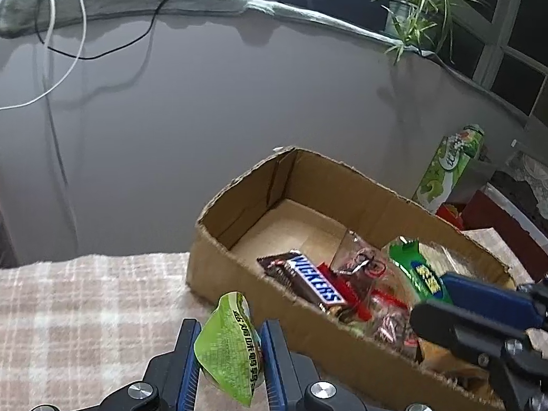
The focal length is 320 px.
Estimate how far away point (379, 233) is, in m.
0.29
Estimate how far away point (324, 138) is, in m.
0.67
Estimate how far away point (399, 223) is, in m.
0.28
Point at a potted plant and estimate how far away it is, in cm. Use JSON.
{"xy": [417, 12], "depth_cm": 44.4}
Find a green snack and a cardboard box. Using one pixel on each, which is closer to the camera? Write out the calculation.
Green snack: pixel (227, 348), depth: about 9.5 cm
Cardboard box: pixel (300, 201), depth: about 32.4 cm
Compare the depths: 9.5 < 32.4
Closer to the camera: green snack
